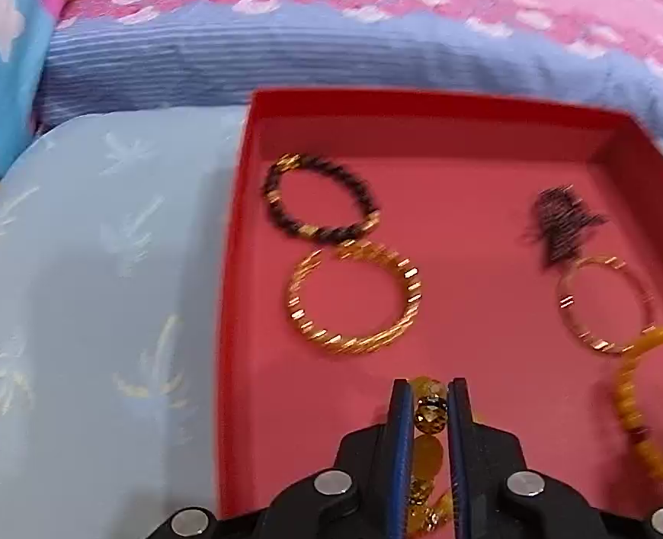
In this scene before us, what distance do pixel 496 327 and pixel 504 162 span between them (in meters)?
0.126

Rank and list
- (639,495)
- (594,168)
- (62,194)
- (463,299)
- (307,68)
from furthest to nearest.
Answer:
(307,68) > (594,168) > (62,194) > (463,299) > (639,495)

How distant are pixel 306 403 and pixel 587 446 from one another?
119 millimetres

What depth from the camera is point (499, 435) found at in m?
0.092

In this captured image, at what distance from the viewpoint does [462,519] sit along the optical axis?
72 millimetres

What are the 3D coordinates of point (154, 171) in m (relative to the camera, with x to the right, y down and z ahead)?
(-0.111, -0.059, 0.272)

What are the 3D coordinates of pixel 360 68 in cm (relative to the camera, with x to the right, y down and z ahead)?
(1.8, -15.3, 33.5)

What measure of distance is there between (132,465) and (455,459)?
0.138 m

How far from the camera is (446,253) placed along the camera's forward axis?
232 millimetres

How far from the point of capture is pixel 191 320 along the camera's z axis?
0.208 m

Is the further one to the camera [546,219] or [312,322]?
[546,219]

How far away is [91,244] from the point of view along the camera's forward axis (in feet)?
0.773

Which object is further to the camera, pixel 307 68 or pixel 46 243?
pixel 307 68

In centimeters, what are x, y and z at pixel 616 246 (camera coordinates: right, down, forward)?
(16.5, -1.4, 23.8)

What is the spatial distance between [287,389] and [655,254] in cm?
22.5

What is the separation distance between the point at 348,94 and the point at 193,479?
0.200m

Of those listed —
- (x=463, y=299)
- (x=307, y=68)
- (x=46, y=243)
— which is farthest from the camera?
(x=307, y=68)

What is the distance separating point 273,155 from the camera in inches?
10.51

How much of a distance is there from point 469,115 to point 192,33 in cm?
22.5

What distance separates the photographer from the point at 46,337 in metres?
0.199

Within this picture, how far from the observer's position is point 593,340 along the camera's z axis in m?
0.197

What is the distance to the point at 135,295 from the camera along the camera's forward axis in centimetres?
21.6

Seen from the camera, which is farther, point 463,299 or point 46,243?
point 46,243
